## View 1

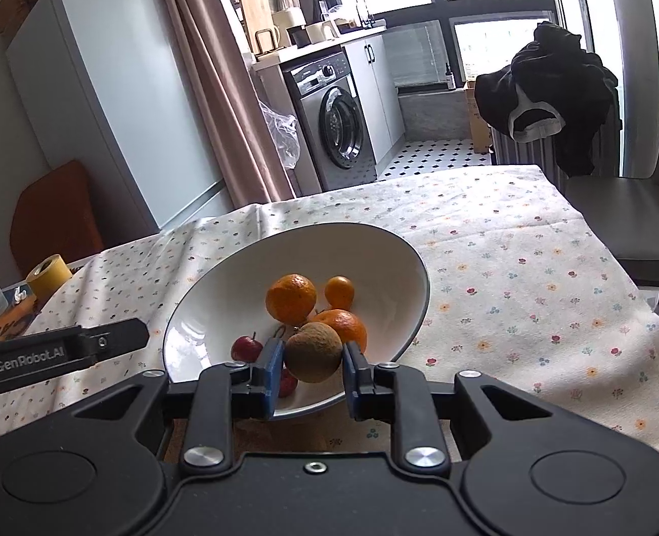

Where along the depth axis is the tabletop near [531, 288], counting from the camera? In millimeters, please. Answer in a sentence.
In camera coordinates, the tabletop near [531, 288] has a depth of 259 millimetres.
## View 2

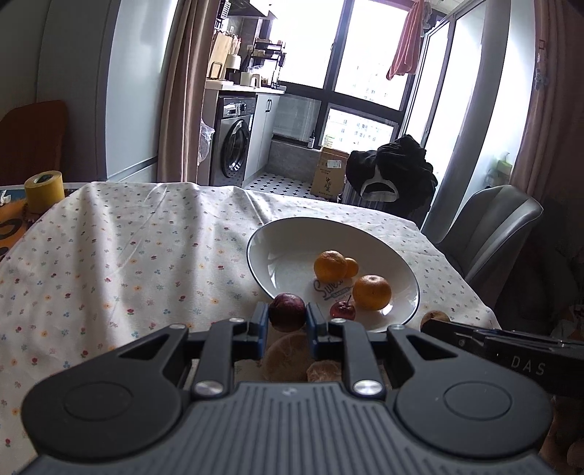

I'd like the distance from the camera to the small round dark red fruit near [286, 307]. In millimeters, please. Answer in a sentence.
In camera coordinates, the small round dark red fruit near [286, 307] has a depth of 136 millimetres.
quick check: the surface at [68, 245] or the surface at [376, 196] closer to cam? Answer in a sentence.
Measured from the camera, the closer of the surface at [68, 245] and the surface at [376, 196] is the surface at [68, 245].
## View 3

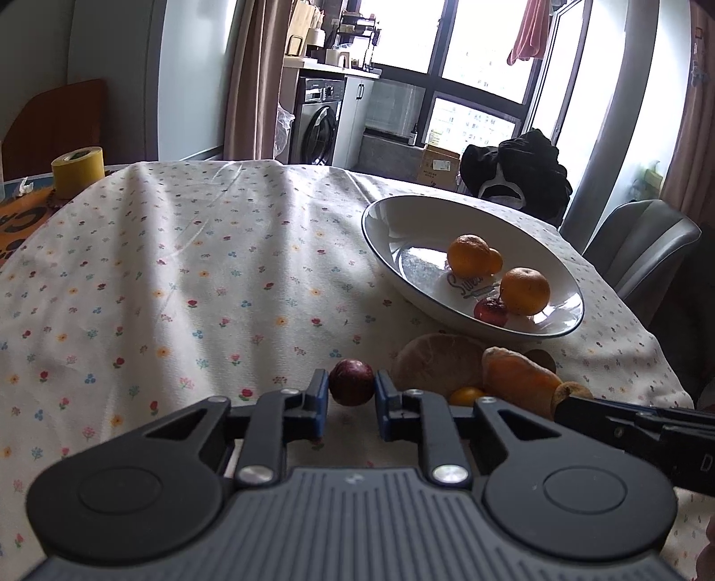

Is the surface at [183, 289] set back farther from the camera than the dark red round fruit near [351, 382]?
yep
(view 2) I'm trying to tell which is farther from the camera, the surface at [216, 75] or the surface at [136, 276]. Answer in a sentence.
Out of the surface at [216, 75] and the surface at [136, 276], the one further from the camera is the surface at [216, 75].
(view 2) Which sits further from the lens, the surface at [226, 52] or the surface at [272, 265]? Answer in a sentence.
Of the surface at [272, 265] and the surface at [226, 52], the one with the larger depth is the surface at [226, 52].
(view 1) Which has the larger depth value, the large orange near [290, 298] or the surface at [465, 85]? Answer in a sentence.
Checking the large orange near [290, 298] against the surface at [465, 85], the farther from the camera turns out to be the surface at [465, 85].
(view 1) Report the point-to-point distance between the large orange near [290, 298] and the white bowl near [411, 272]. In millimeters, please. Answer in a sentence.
The distance separating the large orange near [290, 298] and the white bowl near [411, 272] is roughly 90 millimetres.
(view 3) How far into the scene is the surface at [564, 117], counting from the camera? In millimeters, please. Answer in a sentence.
The distance between the lens and the surface at [564, 117] is 1382 millimetres.
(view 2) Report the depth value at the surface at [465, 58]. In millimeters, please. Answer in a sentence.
From where the picture was taken, the surface at [465, 58] is about 1110 millimetres away.
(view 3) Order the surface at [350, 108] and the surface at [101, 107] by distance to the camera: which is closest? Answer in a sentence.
Between the surface at [350, 108] and the surface at [101, 107], the one closer to the camera is the surface at [101, 107].
